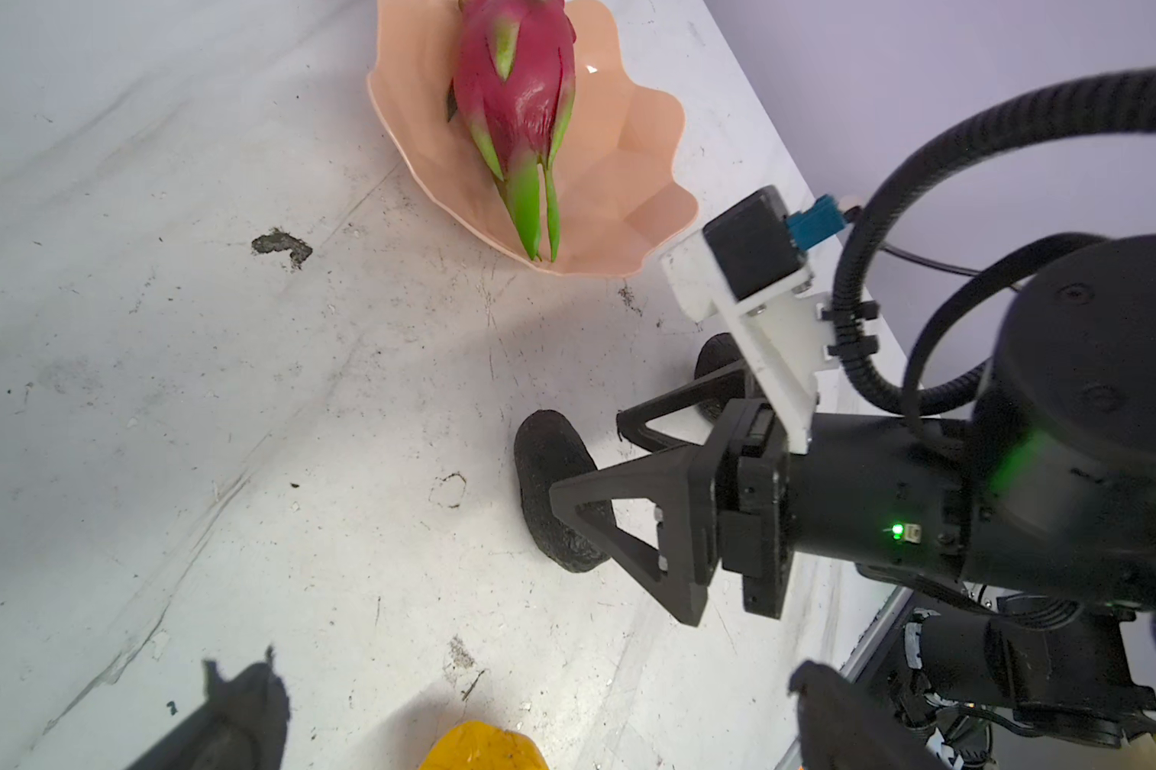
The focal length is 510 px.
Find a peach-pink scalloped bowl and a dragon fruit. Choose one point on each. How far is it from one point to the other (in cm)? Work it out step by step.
Peach-pink scalloped bowl: pixel (626, 207), depth ≈ 40.5 cm
Dragon fruit: pixel (514, 63), depth ≈ 31.7 cm
Gap in the image plane ≈ 9.7 cm
Depth gap = 40.5 − 31.7 = 8.8 cm
Straight-line distance = √(gap in the image plane² + depth gap²) = √(9.7² + 8.8²) = 13.1 cm
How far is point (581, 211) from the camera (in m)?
0.402
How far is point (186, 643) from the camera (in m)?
0.234
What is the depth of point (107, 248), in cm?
26.6
